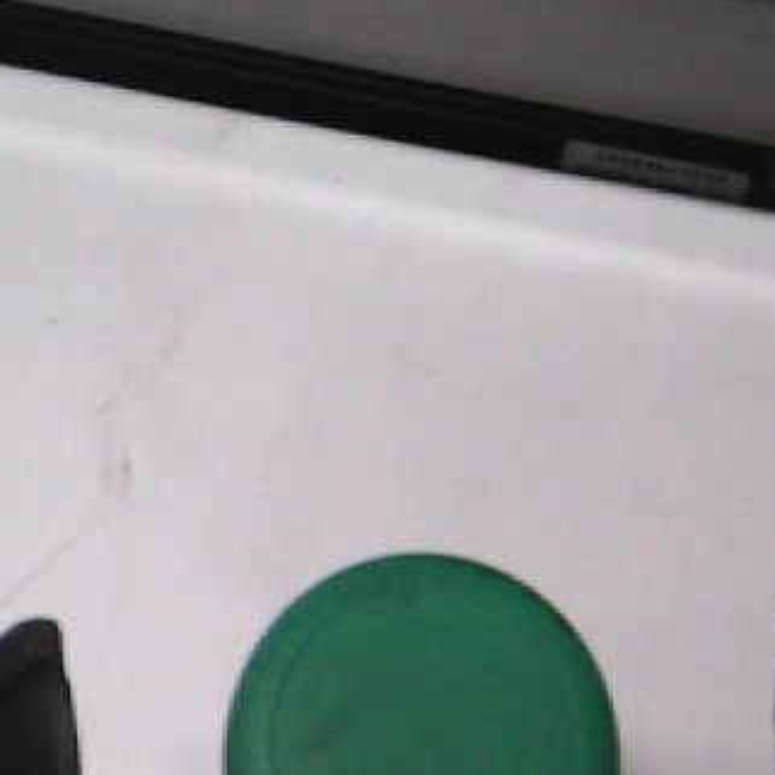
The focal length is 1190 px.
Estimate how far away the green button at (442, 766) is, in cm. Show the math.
Real size ≈ 3.8 cm
Opposite edges: (223, 766), (619, 766)
Size in the image = 619 - 223 = 396 px
Distance from the camera = focal length × real size / size in the image = 1190 × 3.8 / 396 = 11.4 cm
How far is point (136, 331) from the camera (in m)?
0.227
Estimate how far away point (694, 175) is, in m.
0.254
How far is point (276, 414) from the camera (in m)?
0.219
